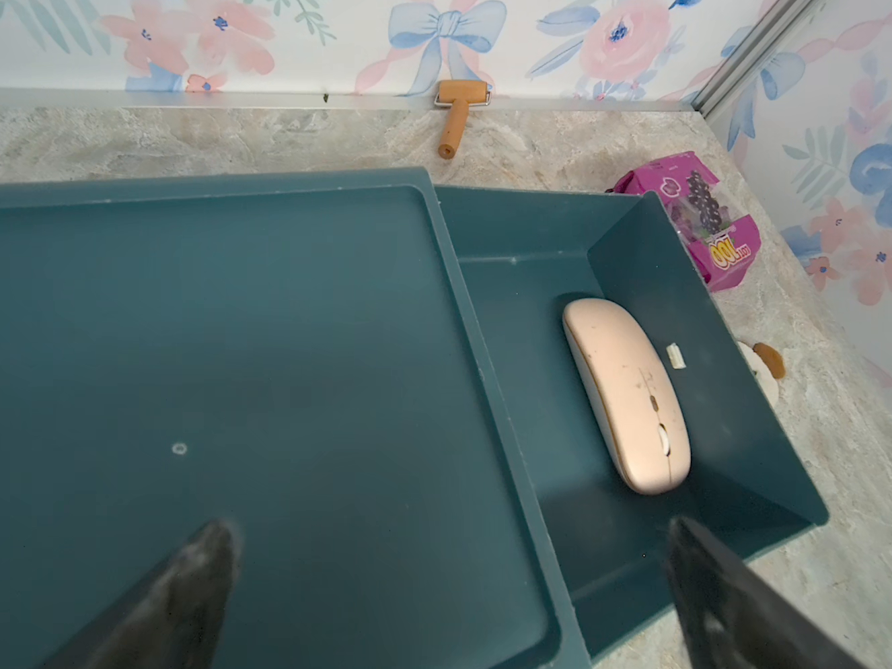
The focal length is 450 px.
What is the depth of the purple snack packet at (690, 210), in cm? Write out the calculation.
True span: about 15.9 cm
Edge pixels: (646, 164), (747, 268)
Apparent span = sqrt((747 - 646)^2 + (268 - 164)^2) = 145 px
Distance from the camera = focal length * true span / apparent span = 450 * 15.9 / 145 = 49.3 cm
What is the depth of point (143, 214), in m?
0.155
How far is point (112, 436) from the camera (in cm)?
12.5
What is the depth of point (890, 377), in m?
0.604
